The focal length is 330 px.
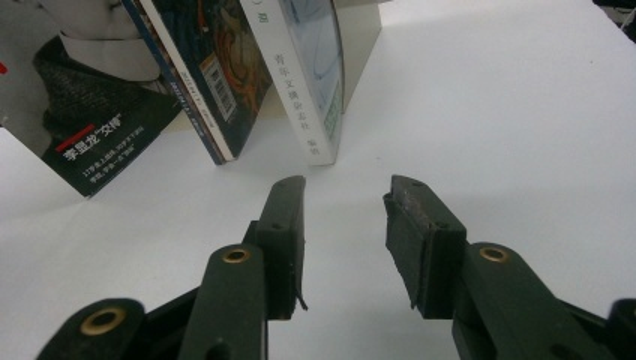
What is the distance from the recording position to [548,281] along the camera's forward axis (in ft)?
0.393

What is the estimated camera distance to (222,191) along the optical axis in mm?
210

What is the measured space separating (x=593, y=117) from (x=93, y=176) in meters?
0.325

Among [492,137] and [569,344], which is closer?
[569,344]

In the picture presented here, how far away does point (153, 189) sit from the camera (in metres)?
0.233

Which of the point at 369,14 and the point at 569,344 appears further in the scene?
the point at 369,14

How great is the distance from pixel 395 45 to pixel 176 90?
184 mm

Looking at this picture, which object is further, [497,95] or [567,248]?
[497,95]

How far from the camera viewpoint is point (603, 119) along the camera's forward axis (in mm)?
163

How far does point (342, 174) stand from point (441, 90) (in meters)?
0.093

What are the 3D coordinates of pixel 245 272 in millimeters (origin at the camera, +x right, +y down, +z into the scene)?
(-14, 18, 63)

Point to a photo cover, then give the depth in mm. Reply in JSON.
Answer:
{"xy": [96, 128], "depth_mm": 243}

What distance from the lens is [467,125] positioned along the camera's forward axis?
0.187m

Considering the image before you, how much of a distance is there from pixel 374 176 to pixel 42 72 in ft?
0.735

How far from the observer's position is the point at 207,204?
20.5cm

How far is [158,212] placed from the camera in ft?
0.702

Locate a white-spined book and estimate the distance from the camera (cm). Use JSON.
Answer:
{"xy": [315, 96], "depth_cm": 16.9}

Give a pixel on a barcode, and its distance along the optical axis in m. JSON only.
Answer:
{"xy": [209, 83], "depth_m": 0.198}

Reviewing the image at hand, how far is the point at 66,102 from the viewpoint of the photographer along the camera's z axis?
22.6 centimetres

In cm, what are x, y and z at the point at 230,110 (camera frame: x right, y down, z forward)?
(-6.0, -4.8, 22.2)
